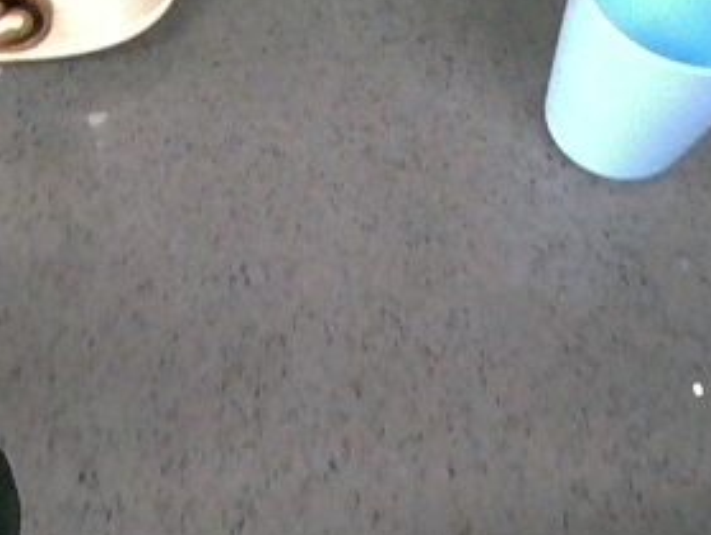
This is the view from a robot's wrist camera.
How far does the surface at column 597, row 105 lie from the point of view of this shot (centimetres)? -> 36.0
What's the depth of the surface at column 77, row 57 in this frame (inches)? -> 15.8
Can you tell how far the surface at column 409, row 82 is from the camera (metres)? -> 0.414
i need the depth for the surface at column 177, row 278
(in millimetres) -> 360
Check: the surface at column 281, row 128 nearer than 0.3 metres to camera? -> No.
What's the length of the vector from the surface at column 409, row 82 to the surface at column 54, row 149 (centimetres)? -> 14.2
